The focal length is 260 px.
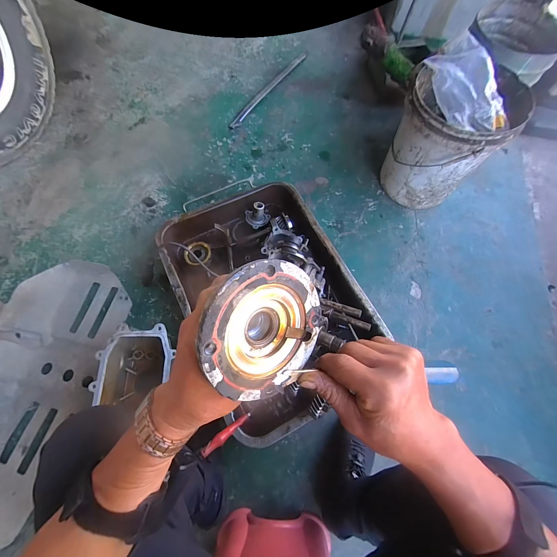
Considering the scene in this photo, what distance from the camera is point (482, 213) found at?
89.4cm

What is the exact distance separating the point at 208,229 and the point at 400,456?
756mm

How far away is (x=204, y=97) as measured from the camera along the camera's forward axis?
41.57 inches

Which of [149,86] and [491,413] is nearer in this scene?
[491,413]

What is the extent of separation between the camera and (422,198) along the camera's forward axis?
83.6cm

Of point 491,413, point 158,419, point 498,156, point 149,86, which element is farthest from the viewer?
point 149,86

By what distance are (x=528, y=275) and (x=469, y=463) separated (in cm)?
85.4

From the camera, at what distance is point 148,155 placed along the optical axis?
944 mm

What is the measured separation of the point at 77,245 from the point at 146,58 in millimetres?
913

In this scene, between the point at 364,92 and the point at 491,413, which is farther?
the point at 364,92

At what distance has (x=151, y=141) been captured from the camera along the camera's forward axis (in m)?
0.97

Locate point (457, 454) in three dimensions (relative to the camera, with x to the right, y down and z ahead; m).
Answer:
(0.151, 0.149, 0.220)

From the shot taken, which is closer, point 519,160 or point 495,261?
point 495,261

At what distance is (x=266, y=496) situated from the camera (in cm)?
60.9

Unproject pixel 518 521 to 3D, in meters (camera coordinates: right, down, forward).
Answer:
(0.193, 0.196, 0.210)

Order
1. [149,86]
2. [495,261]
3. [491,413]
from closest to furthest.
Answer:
[491,413] < [495,261] < [149,86]

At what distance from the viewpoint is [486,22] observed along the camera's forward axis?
0.78m

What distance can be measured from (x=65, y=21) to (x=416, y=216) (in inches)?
70.13

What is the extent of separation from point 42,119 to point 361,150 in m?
1.16

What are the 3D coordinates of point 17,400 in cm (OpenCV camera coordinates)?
(-66.1, 31.0, 65.9)

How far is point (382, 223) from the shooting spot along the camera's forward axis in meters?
0.87

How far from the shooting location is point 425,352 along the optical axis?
738mm

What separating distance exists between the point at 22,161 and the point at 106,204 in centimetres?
36.4
